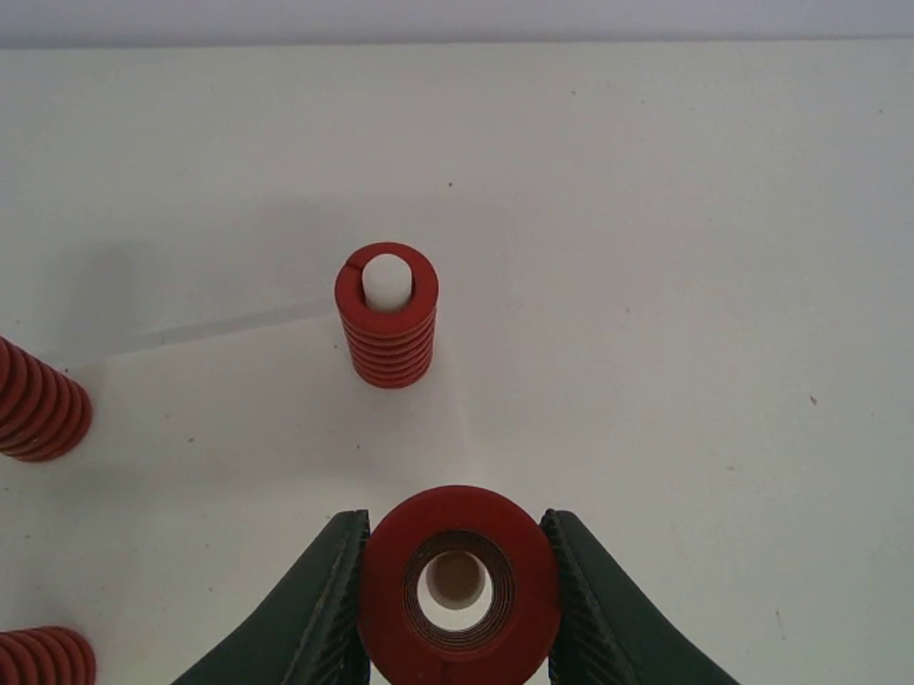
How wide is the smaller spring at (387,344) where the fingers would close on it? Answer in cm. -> Roughly 2.7 centimetres.
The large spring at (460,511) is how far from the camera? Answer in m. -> Depth: 0.086 metres.
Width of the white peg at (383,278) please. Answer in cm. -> I'd say 1.3 centimetres.
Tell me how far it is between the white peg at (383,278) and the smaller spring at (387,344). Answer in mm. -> Estimated: 21 millimetres.
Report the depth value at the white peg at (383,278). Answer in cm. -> That's 15.3 centimetres.
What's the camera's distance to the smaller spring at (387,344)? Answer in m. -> Depth: 0.164 metres.
